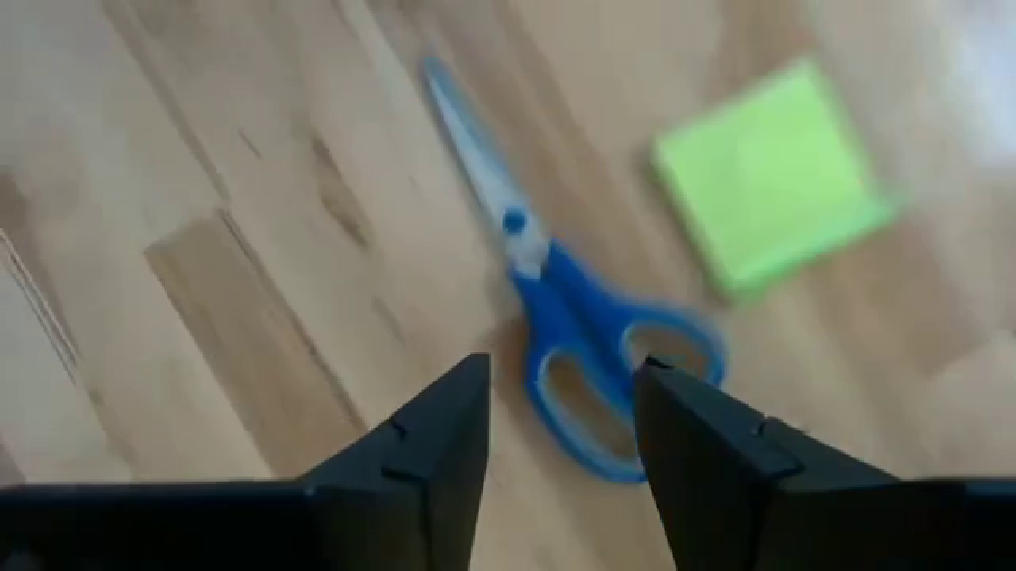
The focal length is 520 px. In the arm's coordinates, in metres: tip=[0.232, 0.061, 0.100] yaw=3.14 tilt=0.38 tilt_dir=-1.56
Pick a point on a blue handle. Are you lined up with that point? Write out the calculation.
Blue handle: at (556, 338)
Where the gripper would land: (545, 338)
Error right in the image ≈ 0.005 m
Error up in the image ≈ 0.000 m
Image right, in the arm's axes = (cos(yaw), sin(yaw)) = (cos(3.14), sin(3.14)) = (-1.000, 0.002)
Image up, in the arm's axes = (-sin(yaw), cos(yaw)) = (-0.002, -1.000)
Move = error right · image right + error up · image up = 0.005 · (-1.000, 0.002) + 0.000 · (-0.002, -1.000) = (-0.005, 0.000) m
Goal = tip + move = (0.232, 0.061) + (-0.005, 0.000) = (0.227, 0.061) m
Length of the move = √((-0.005)² + 0.000²) = 0.005 m
Lined up (within 0.02 m)? 0.005 < 0.02, so yes
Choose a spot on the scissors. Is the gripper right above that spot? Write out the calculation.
Scissors: at (583, 318)
Where the gripper would land: (545, 338)
Error right in the image ≈ 0.016 m
Error up in the image ≈ 0.009 m
Image right, in the arm's axes = (cos(yaw), sin(yaw)) = (cos(3.14), sin(3.14)) = (-1.000, 0.002)
Image up, in the arm's axes = (-sin(yaw), cos(yaw)) = (-0.002, -1.000)
Move = error right · image right + error up · image up = 0.016 · (-1.000, 0.002) + 0.009 · (-0.002, -1.000) = (-0.016, -0.009) m
Goal = tip + move = (0.232, 0.061) + (-0.016, -0.009) = (0.216, 0.052) m
Length of the move = √((-0.016)² + (-0.009)²) = 0.018 m
Lined up (within 0.02 m)? 0.018 < 0.02, so yes
